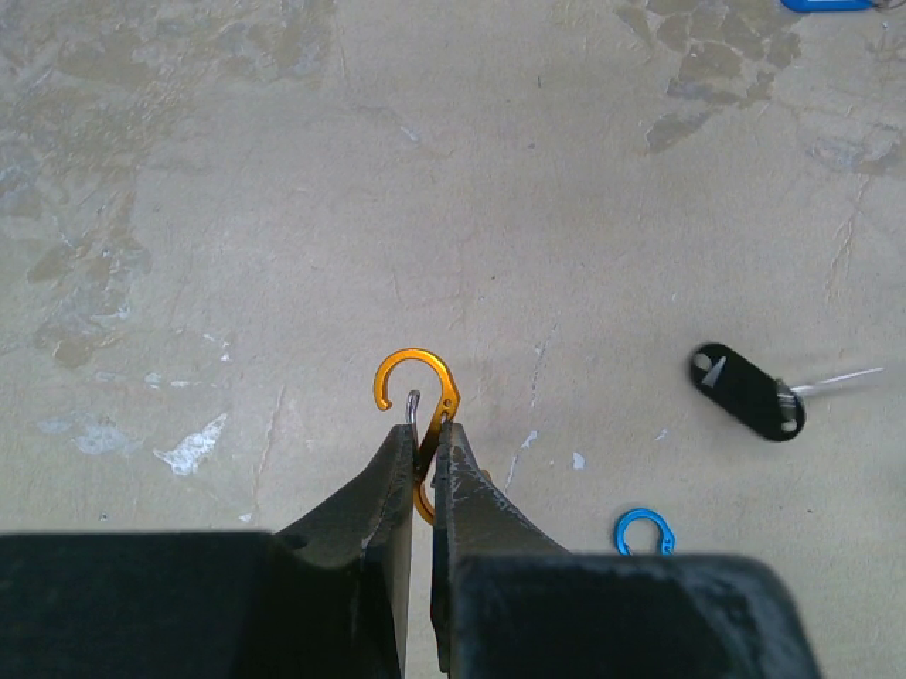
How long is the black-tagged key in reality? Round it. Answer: about 6 centimetres
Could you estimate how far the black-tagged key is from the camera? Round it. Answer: about 23 centimetres
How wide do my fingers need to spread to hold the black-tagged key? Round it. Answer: about 2 centimetres
